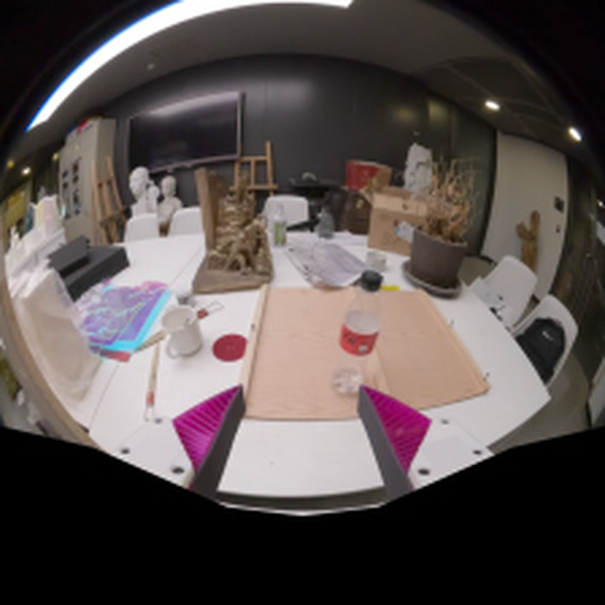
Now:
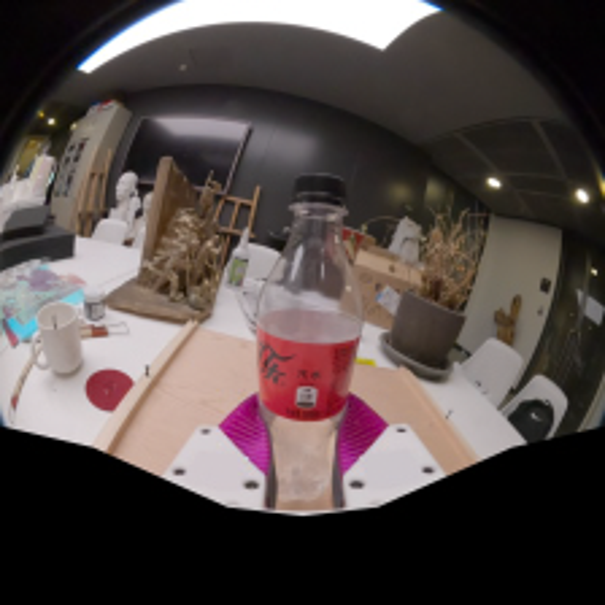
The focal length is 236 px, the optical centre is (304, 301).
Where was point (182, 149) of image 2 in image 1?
[182, 132]
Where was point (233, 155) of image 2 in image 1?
[235, 122]
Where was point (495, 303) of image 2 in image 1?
[516, 218]
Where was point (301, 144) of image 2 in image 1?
[297, 93]
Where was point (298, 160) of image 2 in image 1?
[298, 109]
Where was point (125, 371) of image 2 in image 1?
[235, 333]
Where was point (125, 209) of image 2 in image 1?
[145, 200]
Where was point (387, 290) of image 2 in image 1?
[403, 224]
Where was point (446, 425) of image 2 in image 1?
[450, 331]
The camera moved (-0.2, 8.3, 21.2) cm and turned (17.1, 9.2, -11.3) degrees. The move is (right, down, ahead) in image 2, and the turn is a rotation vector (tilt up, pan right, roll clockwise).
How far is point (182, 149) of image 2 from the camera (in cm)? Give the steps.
Same point in image 1: (182, 132)
Lens distortion: too large to triangulate
Depth by eye ~ 187.4 cm
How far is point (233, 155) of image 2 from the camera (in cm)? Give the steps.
Same point in image 1: (235, 122)
Lens distortion: too large to triangulate
Depth by eye ~ 201.6 cm
